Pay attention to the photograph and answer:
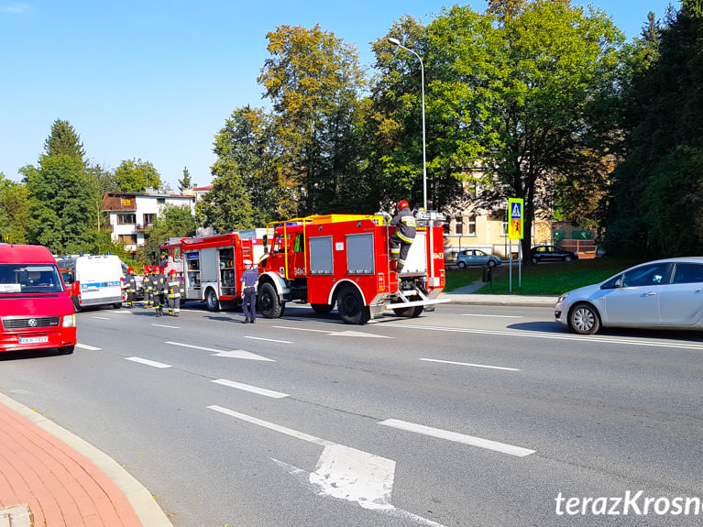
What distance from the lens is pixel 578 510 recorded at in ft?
13.9

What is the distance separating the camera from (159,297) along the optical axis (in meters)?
22.1

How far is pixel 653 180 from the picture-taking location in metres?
25.2

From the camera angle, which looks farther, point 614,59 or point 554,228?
point 554,228

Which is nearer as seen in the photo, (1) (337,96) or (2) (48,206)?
(1) (337,96)

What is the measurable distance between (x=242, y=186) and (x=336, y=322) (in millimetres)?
43164

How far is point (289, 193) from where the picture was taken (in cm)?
4569

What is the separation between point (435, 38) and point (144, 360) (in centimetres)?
2717

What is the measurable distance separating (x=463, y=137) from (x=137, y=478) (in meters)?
29.0

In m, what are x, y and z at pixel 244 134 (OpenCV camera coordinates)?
(-10.48, -12.65, 61.19)

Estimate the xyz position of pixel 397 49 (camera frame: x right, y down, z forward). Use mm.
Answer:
(2672, -12436, 36194)

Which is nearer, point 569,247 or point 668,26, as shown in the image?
point 668,26

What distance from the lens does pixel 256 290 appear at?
18.3 metres

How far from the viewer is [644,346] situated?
34.7 feet

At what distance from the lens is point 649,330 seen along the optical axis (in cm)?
1228

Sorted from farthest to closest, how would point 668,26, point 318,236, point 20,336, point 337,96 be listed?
1. point 337,96
2. point 668,26
3. point 318,236
4. point 20,336

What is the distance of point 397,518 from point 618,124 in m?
33.7

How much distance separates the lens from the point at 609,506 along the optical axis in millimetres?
4284

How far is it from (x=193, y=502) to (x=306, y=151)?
129 ft

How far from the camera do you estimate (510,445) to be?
5.64m

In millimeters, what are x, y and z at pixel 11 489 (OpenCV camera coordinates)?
(-2589, 1724, 4809)

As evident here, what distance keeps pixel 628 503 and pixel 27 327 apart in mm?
11137

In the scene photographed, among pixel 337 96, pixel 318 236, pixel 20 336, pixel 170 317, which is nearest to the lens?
pixel 20 336
